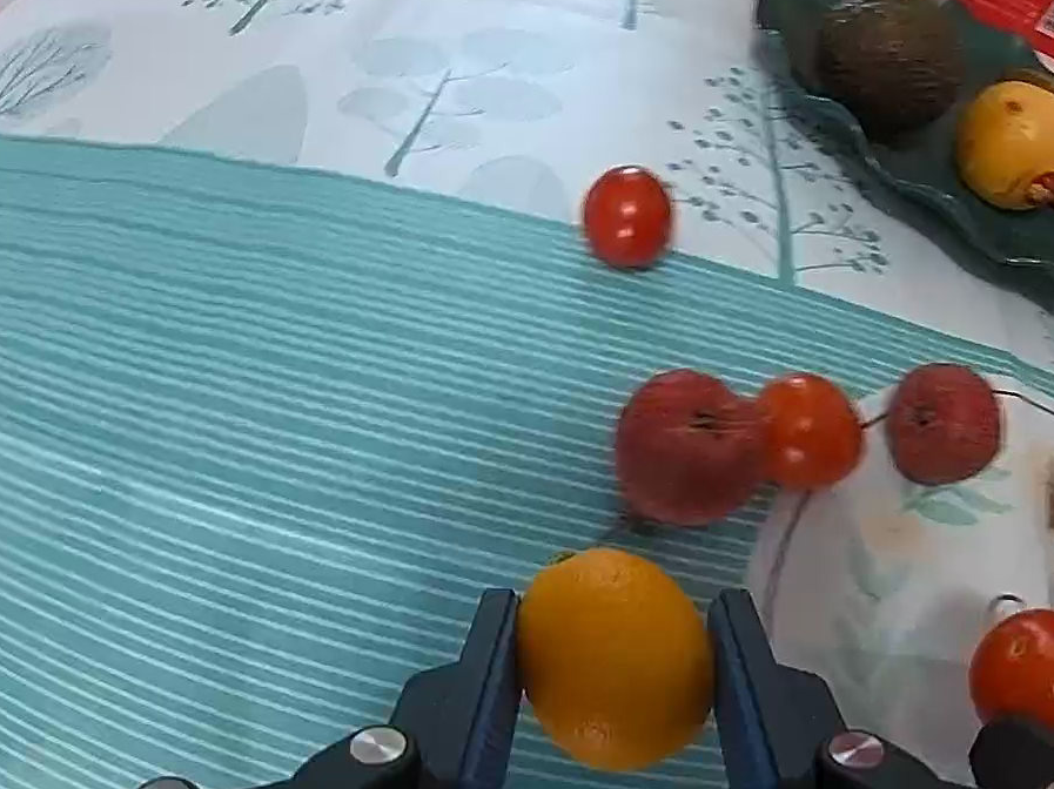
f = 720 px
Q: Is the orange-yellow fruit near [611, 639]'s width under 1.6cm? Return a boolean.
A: false
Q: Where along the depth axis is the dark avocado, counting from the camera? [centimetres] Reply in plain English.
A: 22.2cm, roughly.
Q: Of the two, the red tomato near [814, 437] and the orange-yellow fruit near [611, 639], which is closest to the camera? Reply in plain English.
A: The orange-yellow fruit is closer to the camera.
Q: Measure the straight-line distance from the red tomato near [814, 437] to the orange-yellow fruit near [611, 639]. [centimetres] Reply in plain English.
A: My estimate is 8.3cm.
